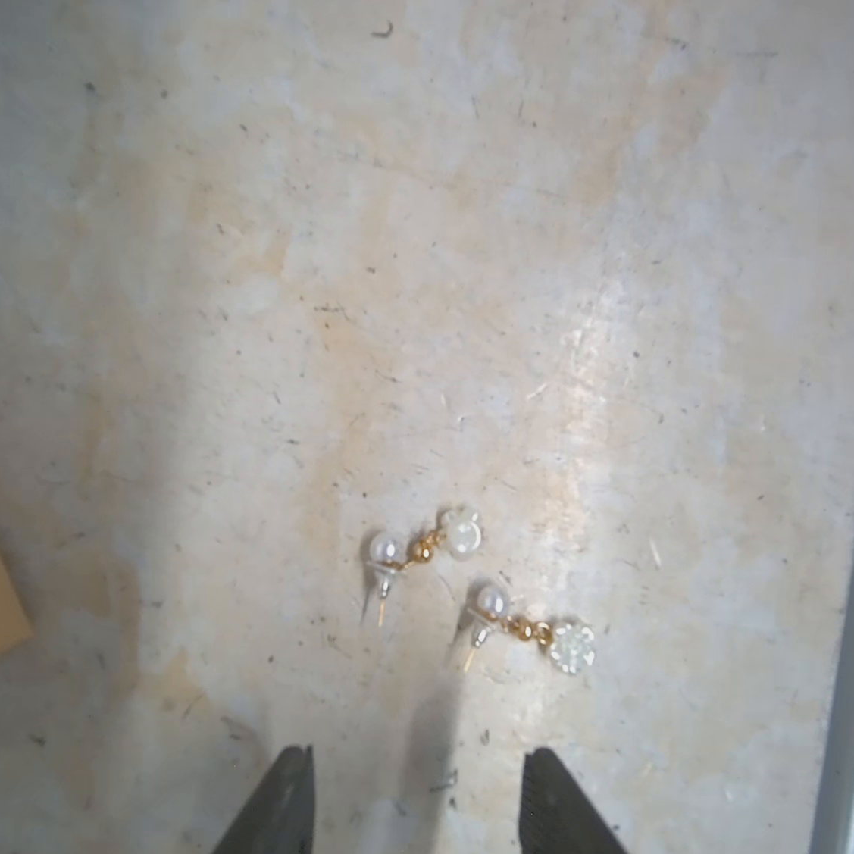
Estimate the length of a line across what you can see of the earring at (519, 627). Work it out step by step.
Real size ≈ 2.9 cm
Endpoints: (470, 626), (591, 629)
Apparent size = √((591 - 470)² + (629 - 626)²) = 121 px
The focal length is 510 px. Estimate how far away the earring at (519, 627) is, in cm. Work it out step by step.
Depth = focal length · real size / apparent size = 510 · 2.9 / 121 = 12.2 cm
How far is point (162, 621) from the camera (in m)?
0.112
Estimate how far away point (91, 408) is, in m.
0.111
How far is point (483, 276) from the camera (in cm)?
12.1
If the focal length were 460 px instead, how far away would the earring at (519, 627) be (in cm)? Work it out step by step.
Depth = focal length · real size / apparent size = 460 · 2.9 / 121 = 11.0 cm
